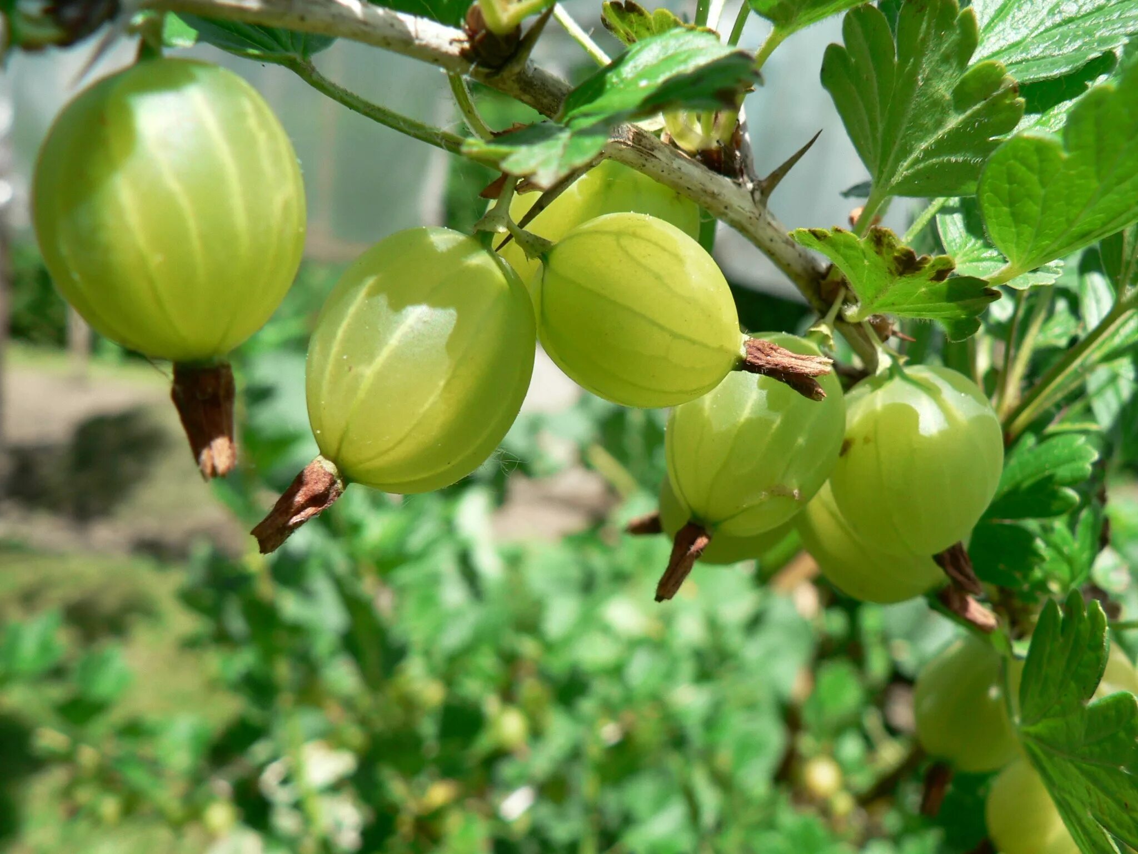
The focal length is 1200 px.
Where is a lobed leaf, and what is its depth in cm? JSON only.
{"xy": [623, 102], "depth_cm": 7.6}
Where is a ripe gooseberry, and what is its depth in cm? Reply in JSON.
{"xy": [172, 226], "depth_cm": 7.5}
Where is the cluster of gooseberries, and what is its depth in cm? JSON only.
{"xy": [470, 338], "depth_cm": 8.3}
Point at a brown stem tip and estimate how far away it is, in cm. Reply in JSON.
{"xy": [207, 415], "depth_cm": 8.2}
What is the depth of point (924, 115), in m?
0.099
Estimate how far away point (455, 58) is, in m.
0.083
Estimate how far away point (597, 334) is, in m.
0.088
